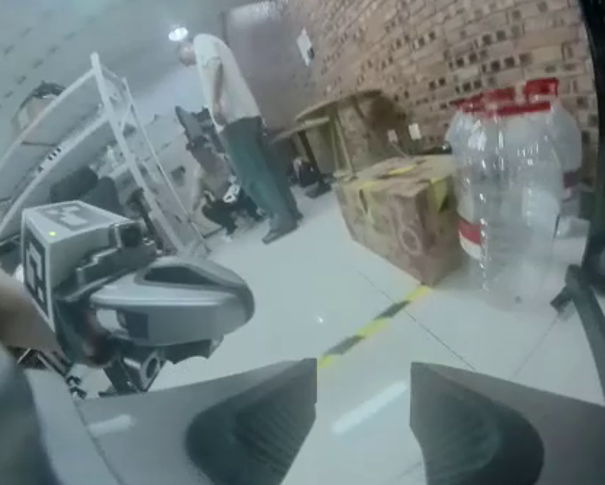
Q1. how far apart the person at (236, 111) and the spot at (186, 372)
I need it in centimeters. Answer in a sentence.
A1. The person at (236, 111) and the spot at (186, 372) sit about 141.3 cm from each other.

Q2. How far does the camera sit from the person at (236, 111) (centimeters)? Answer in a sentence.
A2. Seen from the camera, the person at (236, 111) lies at a depth of 132.5 cm.

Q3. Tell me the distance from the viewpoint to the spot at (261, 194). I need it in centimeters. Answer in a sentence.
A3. The spot at (261, 194) is at a depth of 153.6 cm.

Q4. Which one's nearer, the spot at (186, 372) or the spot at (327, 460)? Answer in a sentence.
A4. Out of the spot at (186, 372) and the spot at (327, 460), closest to the camera is the spot at (327, 460).

